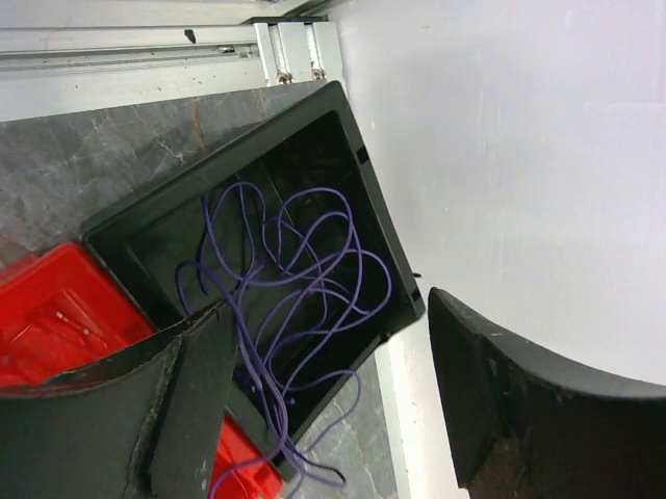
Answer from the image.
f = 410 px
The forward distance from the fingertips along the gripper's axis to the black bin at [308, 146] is 9.1 centimeters.
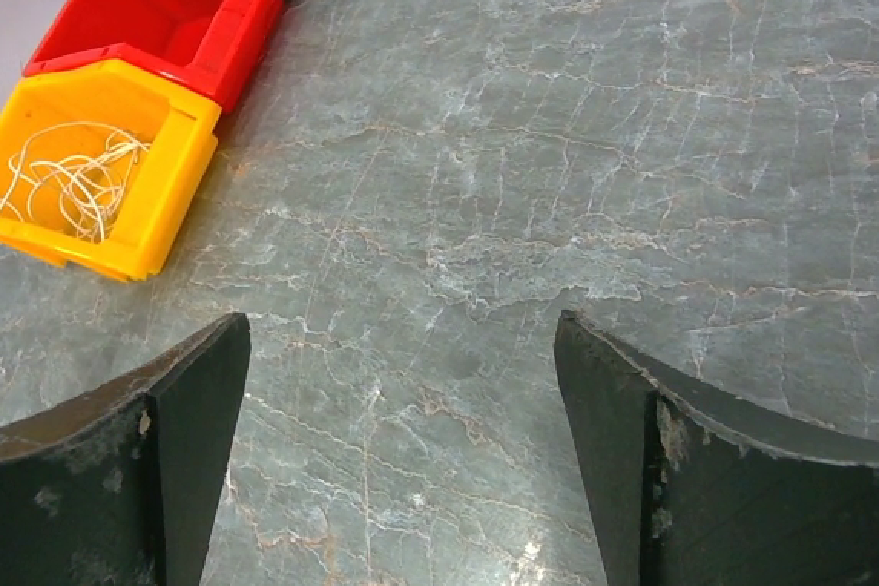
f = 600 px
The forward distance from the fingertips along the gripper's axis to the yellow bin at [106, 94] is 25.1 centimeters.
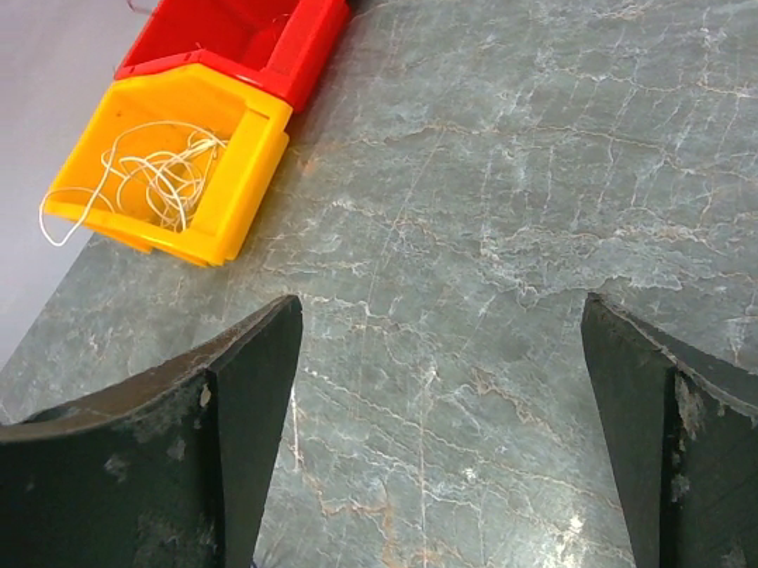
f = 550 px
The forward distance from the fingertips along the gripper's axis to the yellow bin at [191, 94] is 24.8 centimeters.
